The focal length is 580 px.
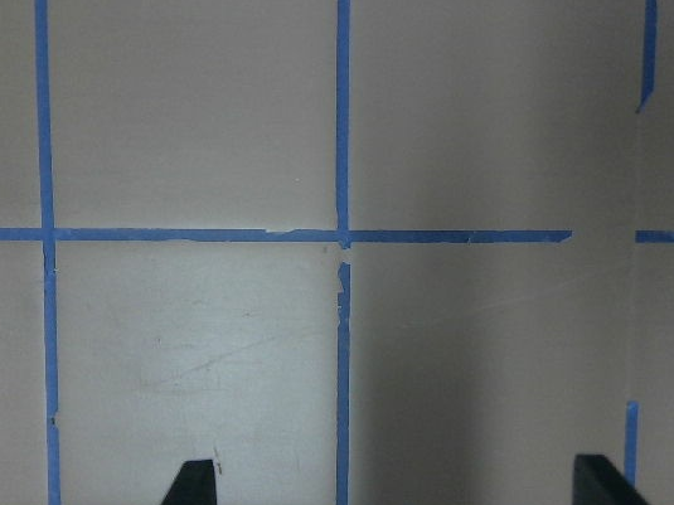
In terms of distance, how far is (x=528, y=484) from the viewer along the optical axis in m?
0.483

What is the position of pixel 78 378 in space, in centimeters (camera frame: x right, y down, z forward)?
(-21.3, 10.4, 48.4)

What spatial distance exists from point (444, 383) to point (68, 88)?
38.5 centimetres

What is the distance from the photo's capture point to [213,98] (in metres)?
0.470

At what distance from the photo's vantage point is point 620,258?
47.2 centimetres

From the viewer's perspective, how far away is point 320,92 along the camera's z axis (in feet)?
1.537

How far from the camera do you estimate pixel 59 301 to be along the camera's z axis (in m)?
0.481

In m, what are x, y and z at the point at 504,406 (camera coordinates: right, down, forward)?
(0.139, 0.127, 0.480)

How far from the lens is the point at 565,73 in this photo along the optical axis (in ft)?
1.526

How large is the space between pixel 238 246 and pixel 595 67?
1.048 ft

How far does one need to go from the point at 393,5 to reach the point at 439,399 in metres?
0.320

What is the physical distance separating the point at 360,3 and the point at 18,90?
11.09 inches

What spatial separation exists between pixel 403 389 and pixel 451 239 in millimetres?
130

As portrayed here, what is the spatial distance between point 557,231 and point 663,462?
0.215m

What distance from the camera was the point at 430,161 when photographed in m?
0.470

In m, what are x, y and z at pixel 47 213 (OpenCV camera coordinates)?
(-0.234, -0.032, 0.477)

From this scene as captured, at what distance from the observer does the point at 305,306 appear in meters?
0.478

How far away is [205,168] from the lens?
1.552 feet
